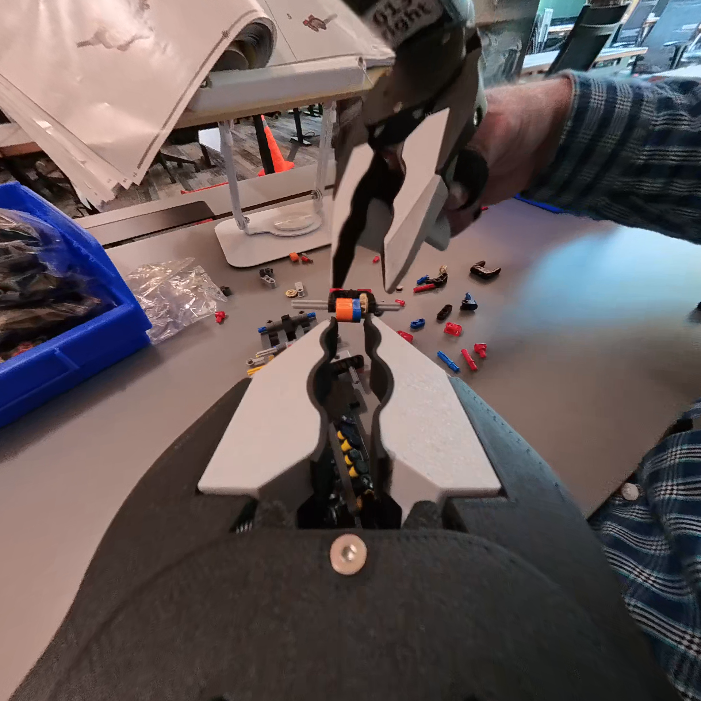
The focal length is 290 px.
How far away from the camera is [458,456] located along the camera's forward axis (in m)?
0.069

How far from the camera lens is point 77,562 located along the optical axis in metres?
0.168

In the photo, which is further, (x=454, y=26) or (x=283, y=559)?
(x=454, y=26)

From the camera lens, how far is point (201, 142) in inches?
129.70

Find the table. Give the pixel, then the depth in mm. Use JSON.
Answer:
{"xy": [569, 360], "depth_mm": 247}

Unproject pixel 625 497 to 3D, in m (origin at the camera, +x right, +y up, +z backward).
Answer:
(0.164, -0.088, -0.176)

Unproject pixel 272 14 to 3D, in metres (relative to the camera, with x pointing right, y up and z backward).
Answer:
(-0.082, 0.352, -0.308)

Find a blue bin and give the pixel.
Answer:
(57, 333)

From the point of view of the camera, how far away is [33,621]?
151mm

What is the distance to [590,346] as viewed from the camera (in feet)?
0.841

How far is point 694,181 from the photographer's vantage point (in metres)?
0.210

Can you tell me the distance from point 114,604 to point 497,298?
13.33 inches

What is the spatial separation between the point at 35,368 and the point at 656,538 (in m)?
0.393

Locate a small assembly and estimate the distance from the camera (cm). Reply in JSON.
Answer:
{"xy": [348, 306], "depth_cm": 14.3}

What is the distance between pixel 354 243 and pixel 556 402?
190 millimetres

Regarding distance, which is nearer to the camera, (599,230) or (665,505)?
(665,505)

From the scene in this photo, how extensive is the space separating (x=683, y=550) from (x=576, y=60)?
270.8cm

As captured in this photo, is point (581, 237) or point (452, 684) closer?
point (452, 684)

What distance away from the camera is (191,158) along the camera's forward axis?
3693 mm

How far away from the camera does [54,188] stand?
294.9cm

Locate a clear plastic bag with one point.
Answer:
[174, 291]
